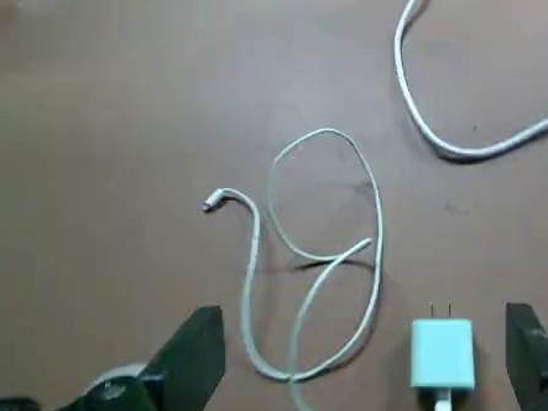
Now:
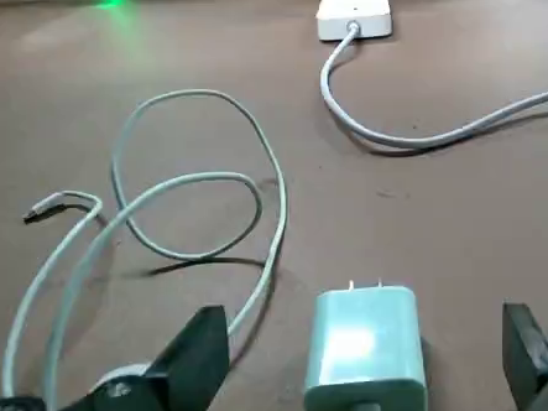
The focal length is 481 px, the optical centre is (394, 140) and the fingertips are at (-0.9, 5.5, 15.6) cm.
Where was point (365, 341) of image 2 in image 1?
[442, 359]
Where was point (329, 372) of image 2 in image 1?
[422, 377]
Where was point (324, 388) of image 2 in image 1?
[420, 386]
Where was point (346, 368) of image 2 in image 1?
[431, 375]
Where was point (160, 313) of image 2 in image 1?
[315, 304]
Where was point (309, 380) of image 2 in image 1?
[412, 381]
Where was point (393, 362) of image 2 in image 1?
[458, 372]
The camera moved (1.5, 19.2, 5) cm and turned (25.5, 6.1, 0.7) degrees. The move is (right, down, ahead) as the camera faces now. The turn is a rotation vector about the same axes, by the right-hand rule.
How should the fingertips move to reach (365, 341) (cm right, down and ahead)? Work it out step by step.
Match in image 1: (442, 359)
Lens distortion: small
With the camera's turn undone = (442, 359) rotated by (-25.5, -6.1, -0.7) degrees = (404, 709)
Parallax in y = 709 - 341 = 368 px
Pixels from centre = 709 - 140 = 569 px
Depth = (focal length * move down - pixels from centre * move ahead) / parallax = (481 * 19.2 - 569 * 5) / 368 = (9235.2 - 2845) / 368 = 6390.2 / 368 = 17.4 cm
Right of the camera = (x - centre x) * depth / focal length = (365 - 394) * 17.4 / 481 = -1.0 cm
Down from the camera = (y - centre y) * depth / focal length = (341 - 140) * 17.4 / 481 = 7.3 cm
From the fingertips = (right, down, depth) - fingertips = (-1.0, 7.3, 17.4) - (-0.9, 5.5, 15.6) = (-0.1, 1.8, 1.8) cm
Would closing now pinch that exact spot? no
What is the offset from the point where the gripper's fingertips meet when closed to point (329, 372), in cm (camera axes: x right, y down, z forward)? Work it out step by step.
Match in image 1: (422, 377)
Lens distortion: small
With the camera's turn undone = (422, 377) rotated by (-25.5, -6.1, -0.7) degrees = (377, 749)
Parallax in y = 749 - 372 = 377 px
Pixels from centre = 749 - 140 = 609 px
Depth = (focal length * move down - pixels from centre * move ahead) / parallax = (481 * 19.2 - 609 * 5) / 377 = (9235.2 - 3045) / 377 = 6190.2 / 377 = 16.4 cm
Right of the camera = (x - centre x) * depth / focal length = (329 - 394) * 16.4 / 481 = -2.2 cm
Down from the camera = (y - centre y) * depth / focal length = (372 - 140) * 16.4 / 481 = 7.9 cm
From the fingertips = (right, down, depth) - fingertips = (-2.2, 7.9, 16.4) - (-0.9, 5.5, 15.6) = (-1.3, 2.4, 0.8) cm
Would closing now pinch that exact spot? no
